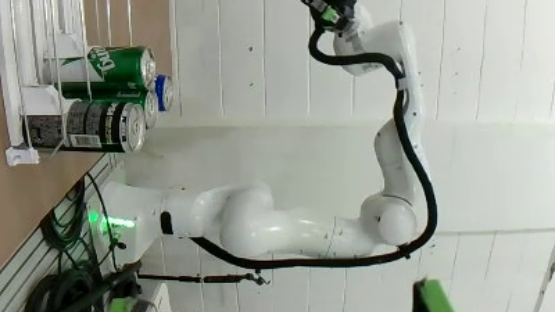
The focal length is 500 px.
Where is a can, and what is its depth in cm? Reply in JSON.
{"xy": [97, 125], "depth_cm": 50.6}
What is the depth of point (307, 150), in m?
2.25
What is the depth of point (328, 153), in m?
2.26
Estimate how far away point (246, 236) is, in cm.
103.1
